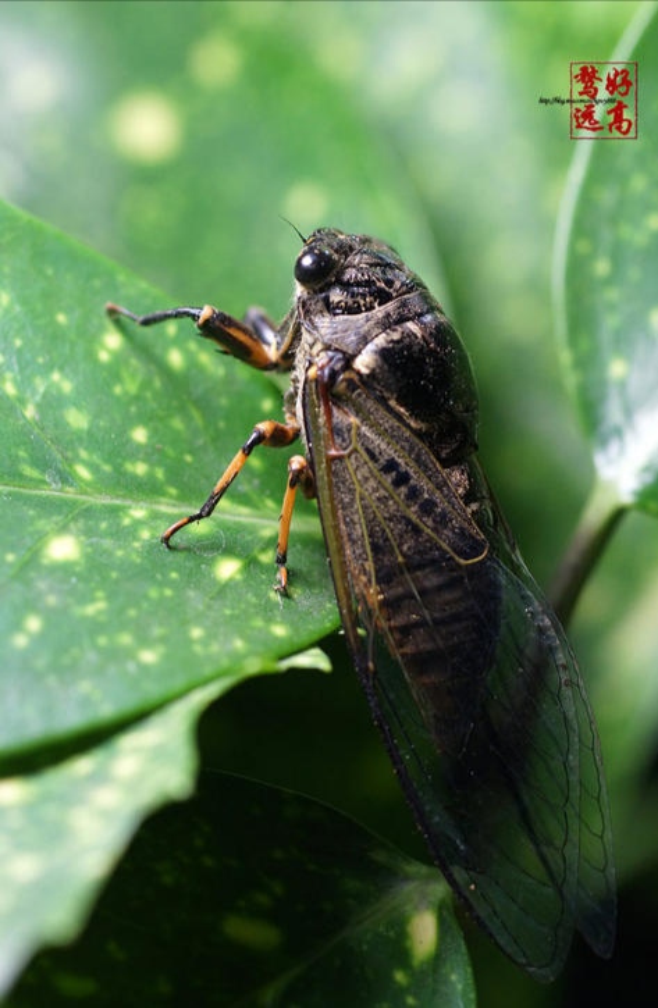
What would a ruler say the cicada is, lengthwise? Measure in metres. ~0.036 m.
